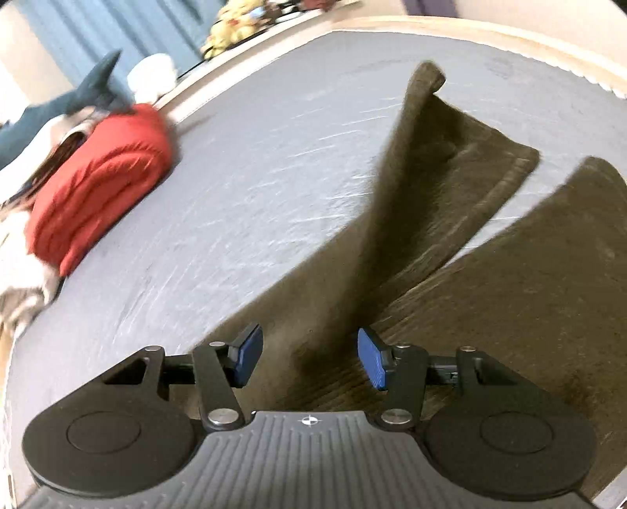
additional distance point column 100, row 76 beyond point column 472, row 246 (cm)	28.3
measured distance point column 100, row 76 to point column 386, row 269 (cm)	90.0
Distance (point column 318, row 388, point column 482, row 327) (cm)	14.3
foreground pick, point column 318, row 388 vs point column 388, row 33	point column 318, row 388
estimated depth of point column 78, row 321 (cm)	58.8
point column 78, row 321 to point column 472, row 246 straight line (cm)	86.3
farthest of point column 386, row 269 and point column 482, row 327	point column 386, row 269
